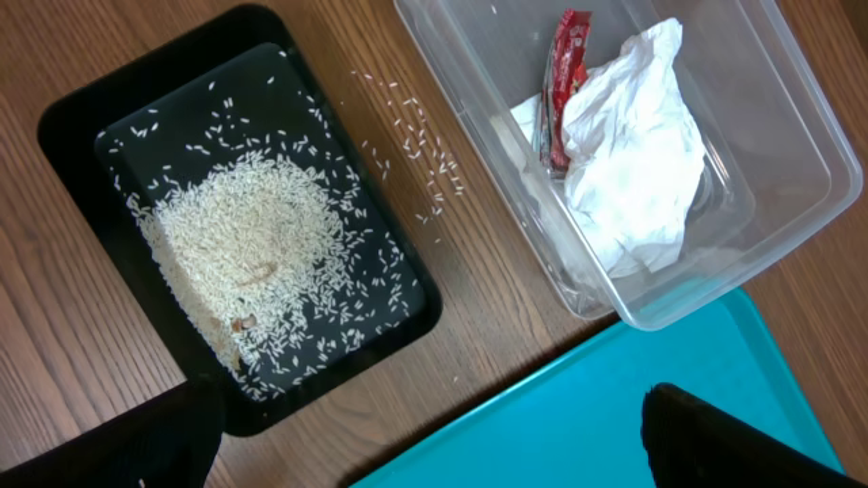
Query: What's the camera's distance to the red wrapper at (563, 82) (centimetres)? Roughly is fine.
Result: about 34 centimetres
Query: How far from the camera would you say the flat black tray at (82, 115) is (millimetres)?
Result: about 321 millimetres
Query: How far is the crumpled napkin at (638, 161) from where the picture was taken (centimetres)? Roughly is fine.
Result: about 33 centimetres
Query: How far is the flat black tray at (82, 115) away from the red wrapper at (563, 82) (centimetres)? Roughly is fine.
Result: about 36 centimetres
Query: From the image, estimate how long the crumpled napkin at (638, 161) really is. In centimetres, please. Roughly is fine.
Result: about 17 centimetres
